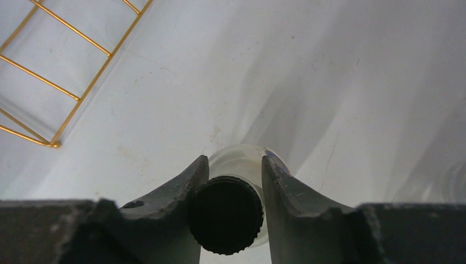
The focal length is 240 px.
how far away is the black cap from the camera in this shot
[inches] Format: JSON
=> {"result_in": 3.4}
Give me the width of the black cap, please. [inches] Format: JSON
=> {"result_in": 1.1}
